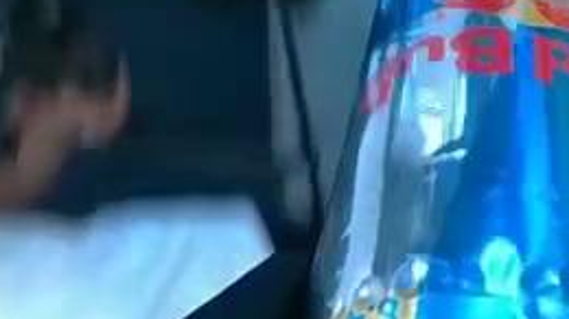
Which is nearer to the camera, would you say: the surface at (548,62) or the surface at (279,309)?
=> the surface at (279,309)
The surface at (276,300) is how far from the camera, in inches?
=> 3.4 in
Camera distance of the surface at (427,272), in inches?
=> 3.2 in
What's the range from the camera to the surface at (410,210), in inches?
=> 3.5 in
